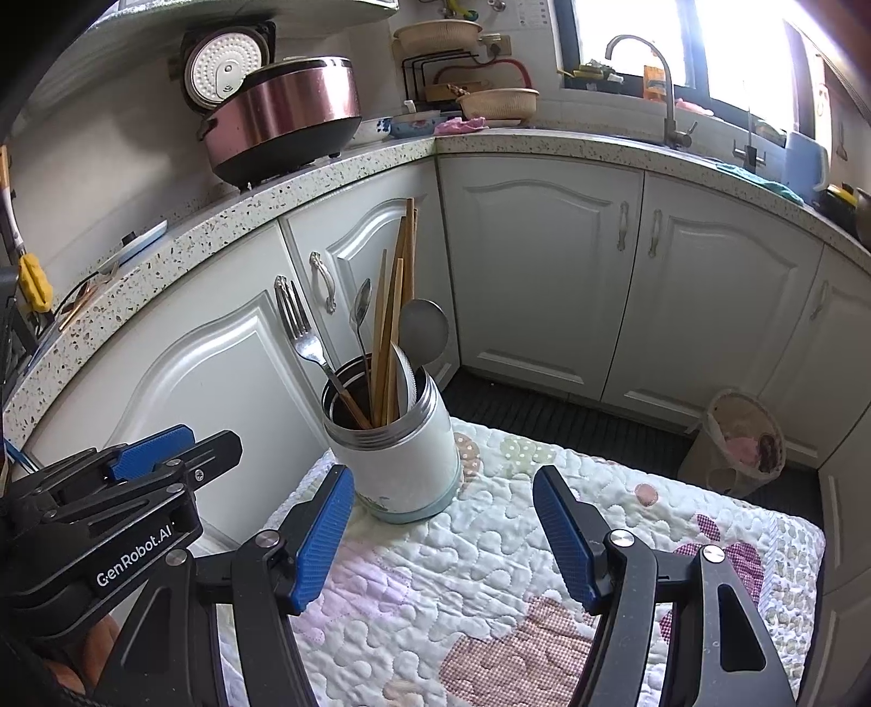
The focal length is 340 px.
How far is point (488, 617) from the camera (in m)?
0.217
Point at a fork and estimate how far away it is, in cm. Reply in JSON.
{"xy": [306, 345], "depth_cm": 24.3}
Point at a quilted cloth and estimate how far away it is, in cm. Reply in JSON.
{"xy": [455, 607], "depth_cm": 22.7}
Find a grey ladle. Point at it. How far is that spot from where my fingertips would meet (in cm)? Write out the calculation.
Where the fingertips would meet: at (440, 478), depth ≈ 12.9 cm
Grey ladle: at (424, 332), depth ≈ 22.2 cm
Forward = object depth − fingertip depth = 22.2 − 12.9 = 9.3 cm
Right of the fingertips ≈ -1.0 cm
Down from the fingertips ≈ -7.2 cm
Straight-line distance = √(forward² + right² + down²) = √(9.3² + (-1.0)² + (-7.2)²) = 11.8 cm
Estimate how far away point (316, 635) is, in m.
0.213
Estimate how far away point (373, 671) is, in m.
0.190
